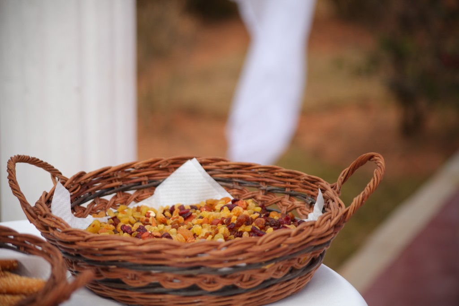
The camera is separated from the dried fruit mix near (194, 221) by 74 centimeters.
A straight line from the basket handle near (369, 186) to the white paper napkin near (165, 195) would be 25 centimeters long.
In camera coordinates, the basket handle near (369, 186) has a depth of 69 centimeters.
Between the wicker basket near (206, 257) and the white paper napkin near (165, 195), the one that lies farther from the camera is the white paper napkin.
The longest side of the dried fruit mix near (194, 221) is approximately 22 centimeters.
